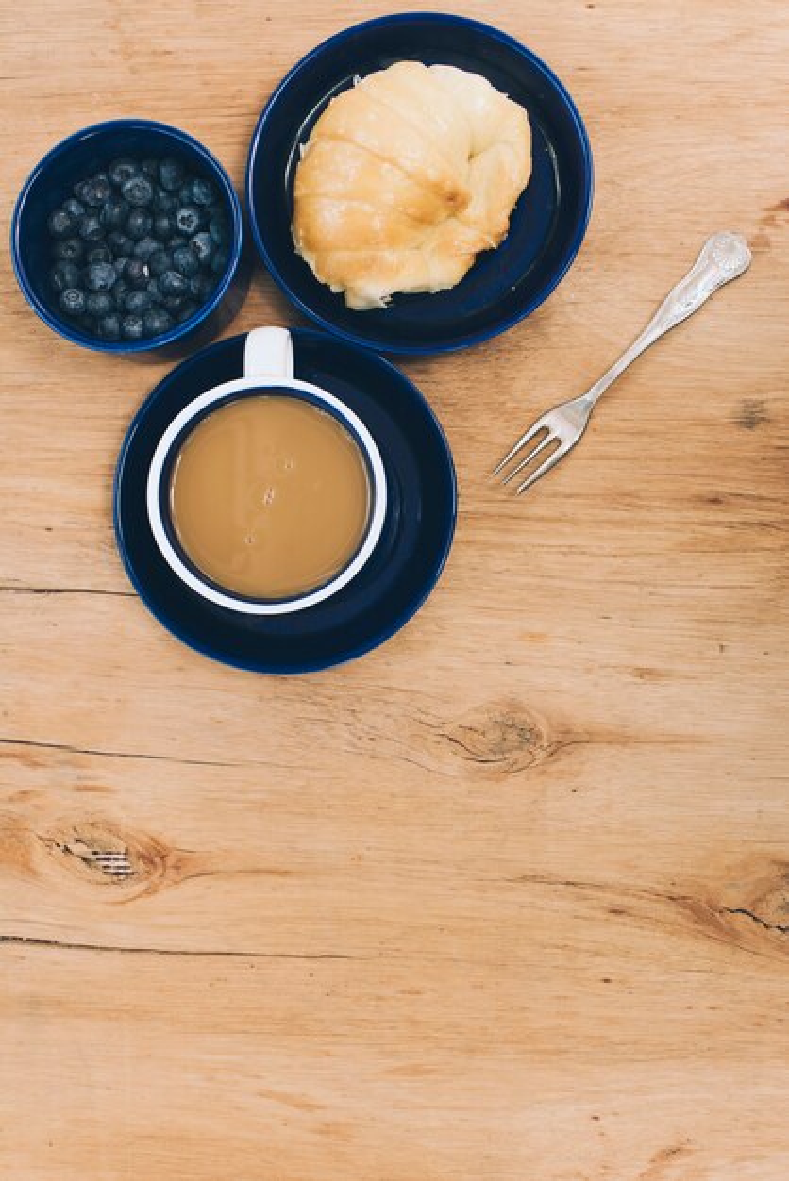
the blue plate near column 395, row 546 - width:
6.3 inches
depth to the blue ceramic bowl near column 531, row 217:
31.4 inches
the silver fork camera distance:
31.5 inches
the silver fork major axis length:
6.4 inches
width across the pile of blueberries:
3.4 inches
the white coffee cup - width:
4.0 inches
viewer distance to the pile of blueberries:
29.7 inches
